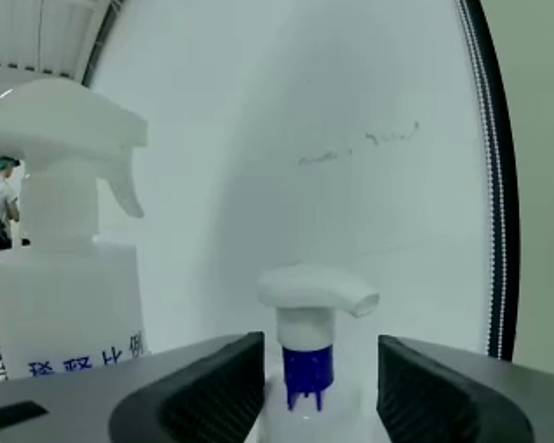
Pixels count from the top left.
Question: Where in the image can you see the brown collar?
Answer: not in view

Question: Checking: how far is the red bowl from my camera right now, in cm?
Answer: no red bowl in view

